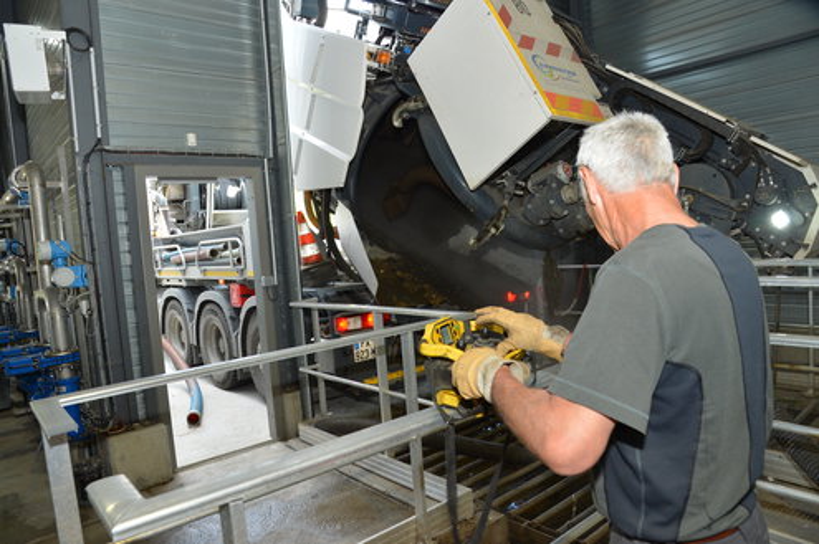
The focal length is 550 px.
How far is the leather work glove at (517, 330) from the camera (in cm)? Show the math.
Endpoints: (476, 320), (567, 342)
True span ≈ 20.9 cm
Apparent span = √((567 - 476)² + (342 - 320)²) = 94 px
Distance from the camera = focal length × true span / apparent span = 550 × 20.9 / 94 = 122.3 cm
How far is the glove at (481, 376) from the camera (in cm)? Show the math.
Endpoints: (451, 374), (530, 374)
True span ≈ 16.2 cm
Apparent span = 530 - 451 = 79 px
Distance from the camera = focal length × true span / apparent span = 550 × 16.2 / 79 = 112.8 cm
